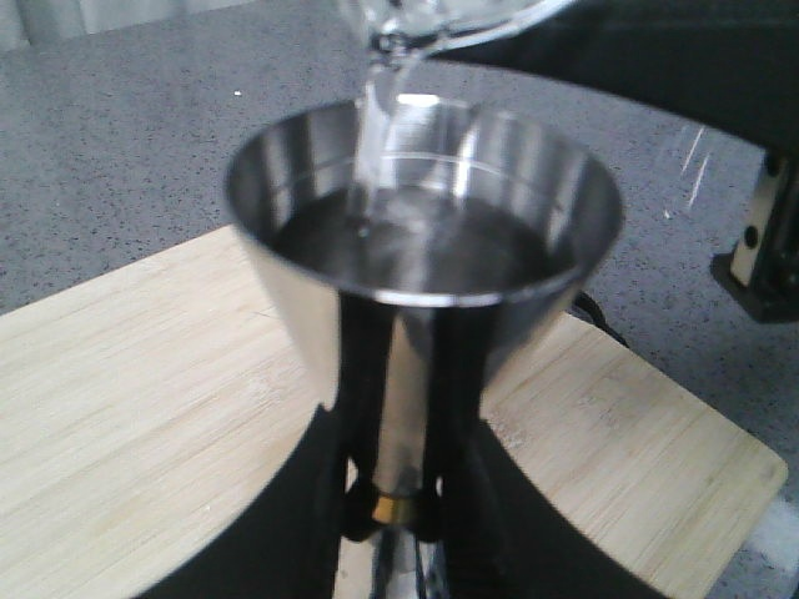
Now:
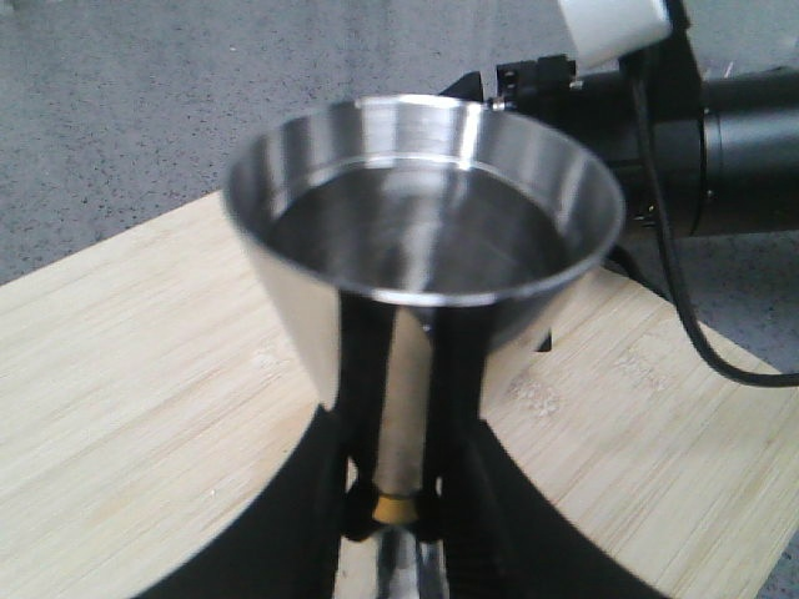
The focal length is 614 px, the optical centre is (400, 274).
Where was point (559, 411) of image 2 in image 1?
[526, 444]
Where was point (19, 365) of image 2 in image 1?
[31, 384]
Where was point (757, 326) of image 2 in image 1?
[708, 374]
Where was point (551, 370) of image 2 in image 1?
[519, 406]
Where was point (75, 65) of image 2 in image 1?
[87, 101]
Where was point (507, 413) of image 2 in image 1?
hidden
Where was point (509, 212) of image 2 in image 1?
moved
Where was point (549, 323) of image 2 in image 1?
moved
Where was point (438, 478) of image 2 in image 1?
on the gripper
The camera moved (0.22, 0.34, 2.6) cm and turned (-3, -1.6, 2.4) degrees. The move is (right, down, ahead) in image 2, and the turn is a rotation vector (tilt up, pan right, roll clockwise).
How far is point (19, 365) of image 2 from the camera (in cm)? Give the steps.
In image 1: (31, 384)
Lens distortion: small
Corrected for the turn = (31, 384) rotated by (3, 1.6, -2.4) degrees = (61, 364)
Disparity in x = 61 - 19 = 42 px
Pixels from centre = 61 - 400 = -339 px
Depth = (focal length * move right - pixels from centre * move ahead) / disparity = (614 * 0.22 - (-339) * 2.6) / 42 = (135.08 - (-881.4)) / 42 = 1016.48 / 42 = 24.2 cm
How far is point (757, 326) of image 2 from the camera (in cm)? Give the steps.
In image 1: (708, 374)
Lens distortion: small
Corrected for the turn = (708, 374) rotated by (3, 1.6, -2.4) degrees = (731, 329)
Disparity in x = 731 - 757 = -26 px
Pixels from centre = 731 - 400 = 331 px
Depth = (focal length * move right - pixels from centre * move ahead) / disparity = (614 * 0.22 - 331 * 2.6) / (-26) = (135.08 - 860.6) / (-26) = -725.52 / (-26) = 27.9 cm
